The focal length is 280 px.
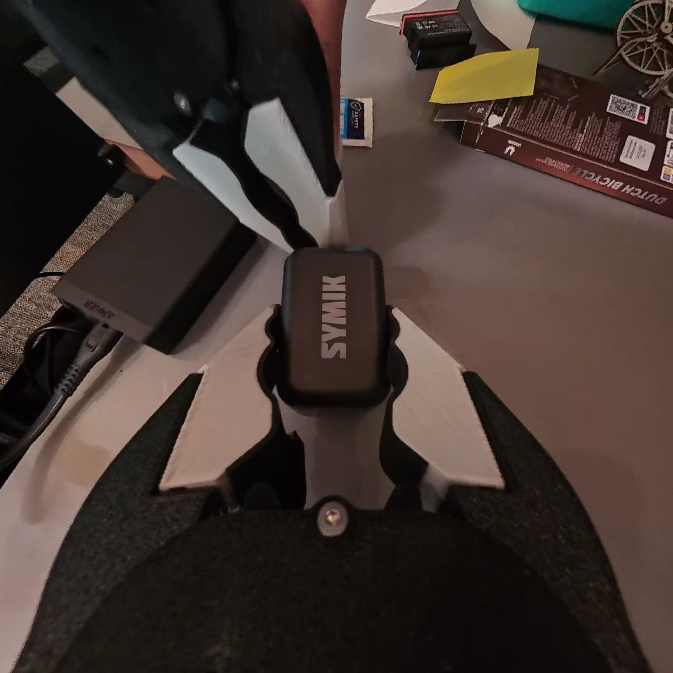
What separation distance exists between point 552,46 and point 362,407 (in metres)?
0.424

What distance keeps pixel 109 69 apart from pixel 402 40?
0.321 metres

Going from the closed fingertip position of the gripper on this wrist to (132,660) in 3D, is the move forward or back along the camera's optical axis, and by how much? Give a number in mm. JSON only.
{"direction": "back", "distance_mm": 115}

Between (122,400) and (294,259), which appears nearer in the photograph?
(294,259)

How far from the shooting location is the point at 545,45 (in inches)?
11.35

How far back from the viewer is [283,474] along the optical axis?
153mm

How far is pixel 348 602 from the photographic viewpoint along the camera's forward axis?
0.042m

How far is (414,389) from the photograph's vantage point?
0.280 feet

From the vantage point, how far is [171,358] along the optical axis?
175 millimetres

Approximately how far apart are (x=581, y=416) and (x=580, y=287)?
0.090m

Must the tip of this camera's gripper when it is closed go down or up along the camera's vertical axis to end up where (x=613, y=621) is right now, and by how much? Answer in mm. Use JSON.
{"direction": "down", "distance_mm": 58}

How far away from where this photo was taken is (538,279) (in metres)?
0.198

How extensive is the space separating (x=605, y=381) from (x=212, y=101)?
0.847 feet

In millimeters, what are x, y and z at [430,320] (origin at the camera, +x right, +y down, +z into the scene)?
(62, -11, 186)

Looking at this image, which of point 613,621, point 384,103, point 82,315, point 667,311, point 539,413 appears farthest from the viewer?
point 384,103

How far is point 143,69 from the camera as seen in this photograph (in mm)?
92

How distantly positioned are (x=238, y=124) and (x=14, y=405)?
274 mm

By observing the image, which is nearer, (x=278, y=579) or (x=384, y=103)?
(x=278, y=579)

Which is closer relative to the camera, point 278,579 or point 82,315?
point 278,579

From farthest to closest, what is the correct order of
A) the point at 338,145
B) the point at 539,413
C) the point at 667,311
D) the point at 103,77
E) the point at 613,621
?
1. the point at 667,311
2. the point at 539,413
3. the point at 338,145
4. the point at 103,77
5. the point at 613,621

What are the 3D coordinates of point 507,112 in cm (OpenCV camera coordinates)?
(13.6, -17.7, 22.4)

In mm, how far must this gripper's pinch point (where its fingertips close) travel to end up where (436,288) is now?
83

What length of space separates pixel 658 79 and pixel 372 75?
0.814 feet

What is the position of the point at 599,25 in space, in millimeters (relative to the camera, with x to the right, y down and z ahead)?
(266, -315, 285)

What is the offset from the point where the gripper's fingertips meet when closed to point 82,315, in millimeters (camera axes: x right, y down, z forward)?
(-198, -2, 67)

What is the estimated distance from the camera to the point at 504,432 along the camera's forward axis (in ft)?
0.237

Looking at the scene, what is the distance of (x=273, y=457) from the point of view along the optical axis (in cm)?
7.1
